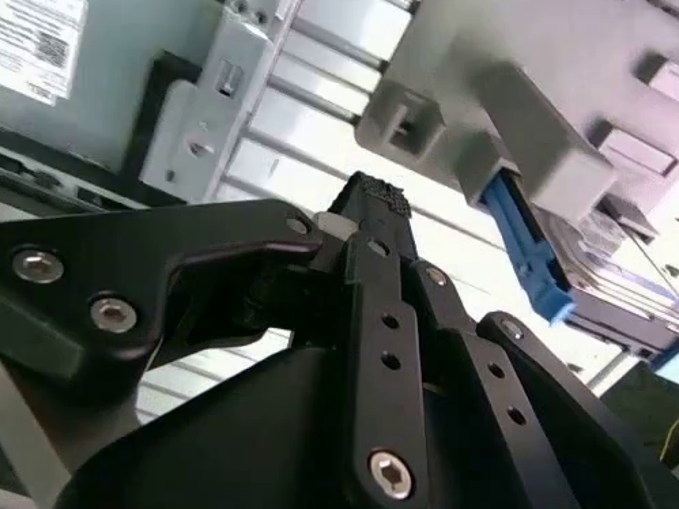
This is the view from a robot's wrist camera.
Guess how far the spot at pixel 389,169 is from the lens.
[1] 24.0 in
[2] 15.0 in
[2]
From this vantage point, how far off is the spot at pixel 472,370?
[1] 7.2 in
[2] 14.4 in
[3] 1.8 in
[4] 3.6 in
[4]
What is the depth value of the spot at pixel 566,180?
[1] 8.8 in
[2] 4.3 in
[1]
